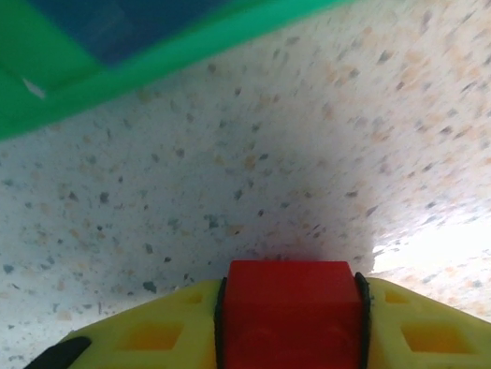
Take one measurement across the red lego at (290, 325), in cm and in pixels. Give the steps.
True size ≈ 3.1 cm
Edge pixels: (221, 325), (366, 325)
Size in pixels = 366 - 221 = 145 px
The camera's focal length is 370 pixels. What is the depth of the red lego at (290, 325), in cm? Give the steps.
Distance from the camera = focal length × true size / size in pixels = 370 × 3.1 / 145 = 7.9 cm
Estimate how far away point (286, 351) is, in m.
0.076
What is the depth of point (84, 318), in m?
0.105
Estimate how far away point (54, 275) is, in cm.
10.2
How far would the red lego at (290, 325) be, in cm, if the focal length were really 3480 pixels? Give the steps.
Distance from the camera = focal length × true size / size in pixels = 3480 × 3.1 / 145 = 74.4 cm
